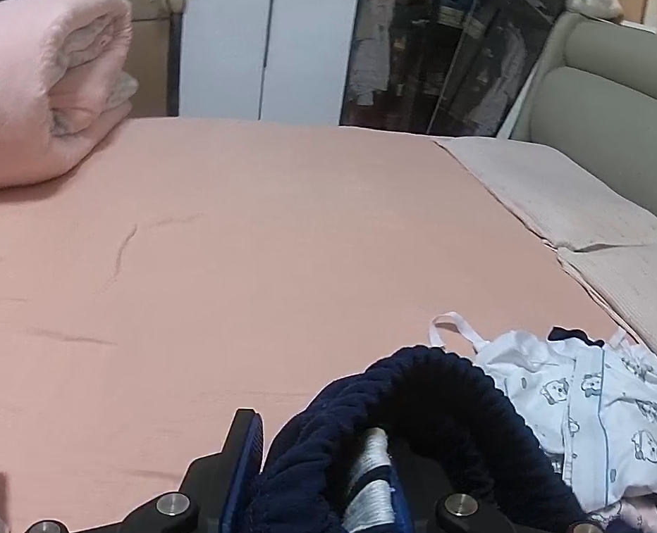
Relative to the camera, the spot at pixel (474,273) sits at a depth of 0.683 m.
Seen from the camera, the spot at pixel (33,281) lies further off than the spot at pixel (83,431) by about 0.170 m.
Relative to the camera, the spot at pixel (280,150) sits at a depth of 1.069 m.
